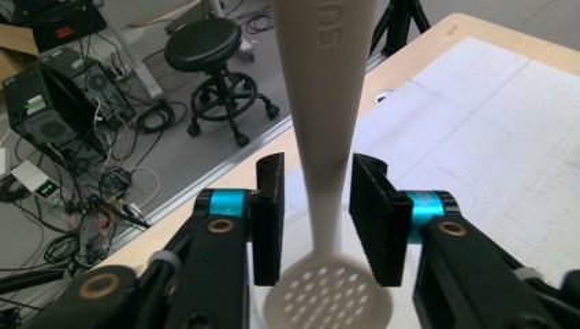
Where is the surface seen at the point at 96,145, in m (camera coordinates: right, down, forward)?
(-0.901, -0.087, 1.371)

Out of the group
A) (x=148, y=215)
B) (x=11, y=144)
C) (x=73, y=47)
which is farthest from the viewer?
(x=73, y=47)

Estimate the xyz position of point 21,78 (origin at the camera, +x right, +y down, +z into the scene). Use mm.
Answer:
(-1184, -377, 1298)

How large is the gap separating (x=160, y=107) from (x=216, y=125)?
364 millimetres

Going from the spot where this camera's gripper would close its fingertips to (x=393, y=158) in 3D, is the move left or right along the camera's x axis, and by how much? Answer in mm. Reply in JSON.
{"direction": "right", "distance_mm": 156}

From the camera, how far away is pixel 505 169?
440 mm

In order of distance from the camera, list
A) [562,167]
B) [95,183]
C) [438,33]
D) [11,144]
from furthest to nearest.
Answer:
[11,144]
[95,183]
[438,33]
[562,167]

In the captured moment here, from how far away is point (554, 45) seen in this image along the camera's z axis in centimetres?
59.1

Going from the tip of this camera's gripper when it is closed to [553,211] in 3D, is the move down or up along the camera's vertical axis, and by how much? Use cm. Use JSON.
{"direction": "down", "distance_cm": 5.6}

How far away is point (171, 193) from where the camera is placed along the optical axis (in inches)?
52.11

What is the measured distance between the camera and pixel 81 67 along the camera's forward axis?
51.45 inches

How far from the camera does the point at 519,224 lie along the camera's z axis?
1.284 ft

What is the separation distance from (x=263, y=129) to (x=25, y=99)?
3.245 feet

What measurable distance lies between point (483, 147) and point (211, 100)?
1.334 metres

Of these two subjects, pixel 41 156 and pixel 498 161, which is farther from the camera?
pixel 41 156

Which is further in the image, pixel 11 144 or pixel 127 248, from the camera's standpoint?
pixel 11 144

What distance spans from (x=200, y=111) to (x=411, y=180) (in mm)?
1164

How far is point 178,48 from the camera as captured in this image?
1.135 meters

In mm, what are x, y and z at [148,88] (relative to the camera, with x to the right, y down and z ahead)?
(-778, -418, 1621)

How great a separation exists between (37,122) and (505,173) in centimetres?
151.1

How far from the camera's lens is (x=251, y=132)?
1474 mm

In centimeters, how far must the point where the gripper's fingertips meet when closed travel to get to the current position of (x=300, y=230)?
31.0

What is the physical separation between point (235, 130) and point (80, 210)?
0.772 m

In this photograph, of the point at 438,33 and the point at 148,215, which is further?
the point at 148,215

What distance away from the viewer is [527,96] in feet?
1.686

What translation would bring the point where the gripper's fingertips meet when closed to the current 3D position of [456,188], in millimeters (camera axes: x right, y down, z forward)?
(233, 27, 319)

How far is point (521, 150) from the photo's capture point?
455 mm
